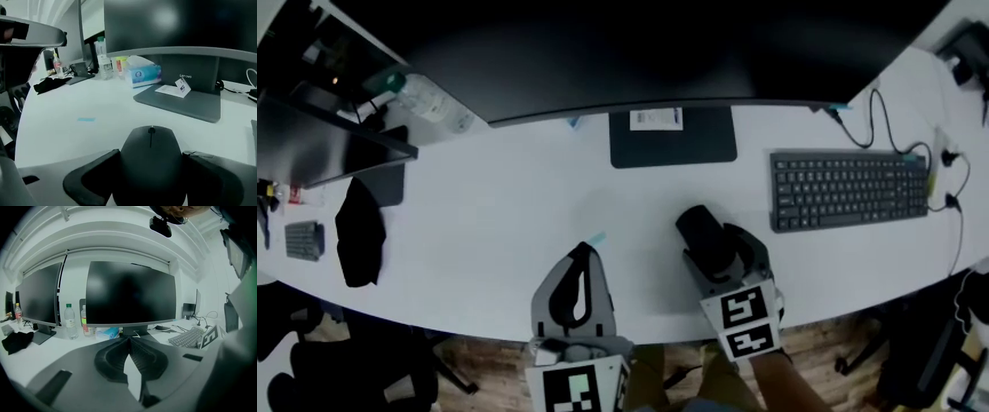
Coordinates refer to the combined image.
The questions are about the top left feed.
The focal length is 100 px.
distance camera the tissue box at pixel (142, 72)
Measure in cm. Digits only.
34

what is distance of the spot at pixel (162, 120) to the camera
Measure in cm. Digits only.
18

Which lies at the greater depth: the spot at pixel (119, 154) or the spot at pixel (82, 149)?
spot at pixel (82, 149)

